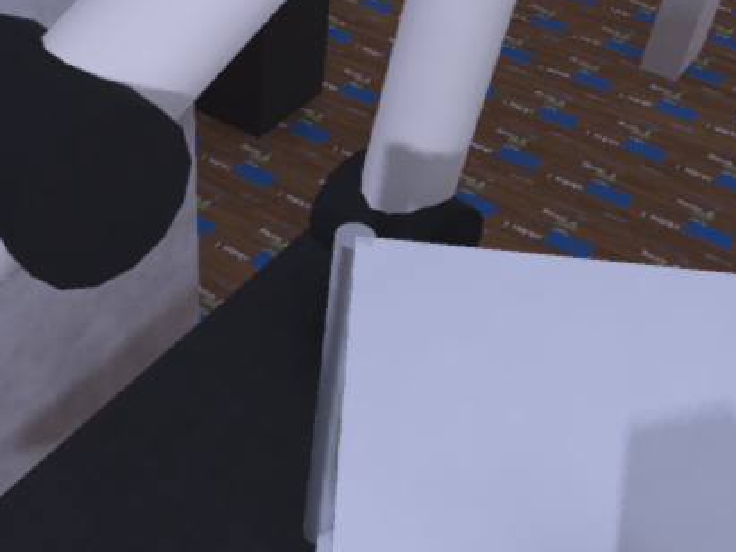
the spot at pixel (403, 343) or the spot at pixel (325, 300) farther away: the spot at pixel (325, 300)
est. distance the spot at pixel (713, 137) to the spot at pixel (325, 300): 200.5 centimeters
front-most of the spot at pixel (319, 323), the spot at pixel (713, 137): the spot at pixel (319, 323)
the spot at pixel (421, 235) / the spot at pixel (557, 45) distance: 229.2 centimeters
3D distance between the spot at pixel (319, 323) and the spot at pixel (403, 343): 35.3 centimeters
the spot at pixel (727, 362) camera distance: 43.7 centimeters
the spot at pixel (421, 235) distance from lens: 68.1 centimeters
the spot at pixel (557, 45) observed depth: 282.1 centimeters
